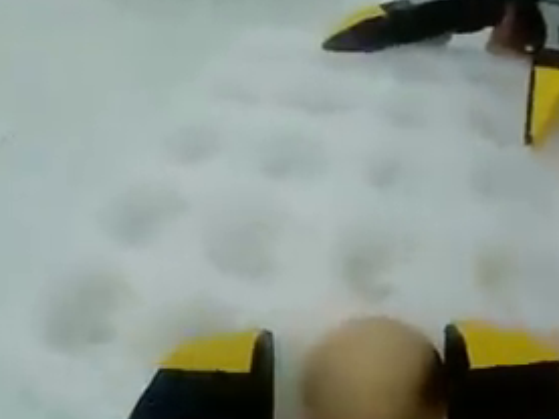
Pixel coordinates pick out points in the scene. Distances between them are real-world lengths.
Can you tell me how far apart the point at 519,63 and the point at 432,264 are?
0.203m

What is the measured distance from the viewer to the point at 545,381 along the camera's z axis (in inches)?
2.77

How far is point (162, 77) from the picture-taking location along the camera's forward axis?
1.067ft

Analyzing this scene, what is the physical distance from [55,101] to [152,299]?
0.796 ft

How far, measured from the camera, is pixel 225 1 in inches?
18.17

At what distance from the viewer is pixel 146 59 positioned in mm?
353

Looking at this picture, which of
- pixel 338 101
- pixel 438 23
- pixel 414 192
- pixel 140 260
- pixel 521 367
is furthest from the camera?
pixel 438 23

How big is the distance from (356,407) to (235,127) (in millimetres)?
158

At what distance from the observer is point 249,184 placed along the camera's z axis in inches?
7.41

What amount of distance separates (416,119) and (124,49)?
0.962 ft

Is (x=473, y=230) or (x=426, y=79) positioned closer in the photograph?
(x=473, y=230)

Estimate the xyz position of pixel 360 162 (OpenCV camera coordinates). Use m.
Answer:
(0.038, -0.022, 0.196)

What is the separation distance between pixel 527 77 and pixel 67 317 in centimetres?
29.8

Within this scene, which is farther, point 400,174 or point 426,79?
point 426,79

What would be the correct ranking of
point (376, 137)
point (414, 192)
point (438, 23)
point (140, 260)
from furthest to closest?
point (438, 23) → point (376, 137) → point (414, 192) → point (140, 260)

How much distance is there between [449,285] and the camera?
0.143 meters

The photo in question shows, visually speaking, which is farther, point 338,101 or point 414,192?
point 338,101

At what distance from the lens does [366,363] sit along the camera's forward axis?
10.1 centimetres

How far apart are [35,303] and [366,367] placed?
12.3 cm

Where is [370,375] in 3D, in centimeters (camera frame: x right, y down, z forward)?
(2.1, 4.2, 9.9)

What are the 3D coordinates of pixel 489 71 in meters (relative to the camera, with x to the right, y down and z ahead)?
(0.142, -0.091, 0.253)

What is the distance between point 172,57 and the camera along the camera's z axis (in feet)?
1.154

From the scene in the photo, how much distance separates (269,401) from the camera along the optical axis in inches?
3.55
